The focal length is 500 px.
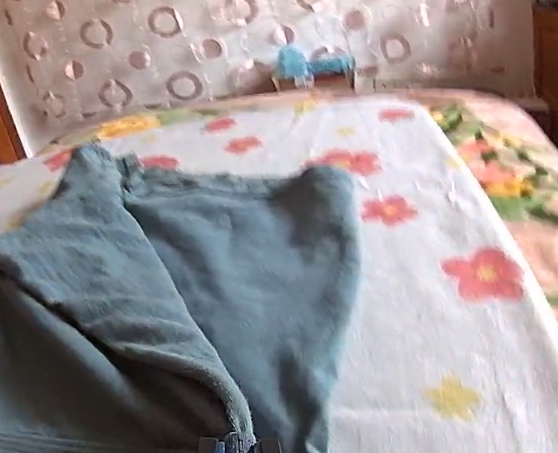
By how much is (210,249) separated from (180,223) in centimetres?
3.2

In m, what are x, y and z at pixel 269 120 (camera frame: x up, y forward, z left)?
(0.103, 0.495, 0.008)

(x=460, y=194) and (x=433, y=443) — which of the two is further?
(x=460, y=194)

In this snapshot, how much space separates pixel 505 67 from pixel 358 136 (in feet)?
6.20

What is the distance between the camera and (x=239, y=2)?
1864 millimetres

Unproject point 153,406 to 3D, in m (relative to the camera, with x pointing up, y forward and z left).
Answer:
(-0.053, 0.146, 0.037)

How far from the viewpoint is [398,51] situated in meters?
1.96

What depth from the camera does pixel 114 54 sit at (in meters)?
1.90

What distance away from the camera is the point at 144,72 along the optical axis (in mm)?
1942

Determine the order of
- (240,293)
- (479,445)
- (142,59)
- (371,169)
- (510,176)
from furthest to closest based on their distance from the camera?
(142,59) → (510,176) → (371,169) → (240,293) → (479,445)

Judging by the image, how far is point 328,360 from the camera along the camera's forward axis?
172mm

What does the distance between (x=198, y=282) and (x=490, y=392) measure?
0.12 m

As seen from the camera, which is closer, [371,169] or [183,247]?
[183,247]

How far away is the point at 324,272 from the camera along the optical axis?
0.728ft

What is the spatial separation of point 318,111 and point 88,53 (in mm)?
1689

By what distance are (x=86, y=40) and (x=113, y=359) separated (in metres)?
2.00

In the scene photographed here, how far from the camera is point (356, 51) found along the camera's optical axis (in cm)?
195.7

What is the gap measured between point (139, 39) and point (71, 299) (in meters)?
1.92

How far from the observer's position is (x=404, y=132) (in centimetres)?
40.6

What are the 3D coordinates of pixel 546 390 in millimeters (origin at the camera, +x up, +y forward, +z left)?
(-49, 148, -89)

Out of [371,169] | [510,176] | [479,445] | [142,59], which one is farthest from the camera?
[142,59]

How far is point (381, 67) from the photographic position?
1983 millimetres

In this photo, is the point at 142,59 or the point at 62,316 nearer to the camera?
the point at 62,316
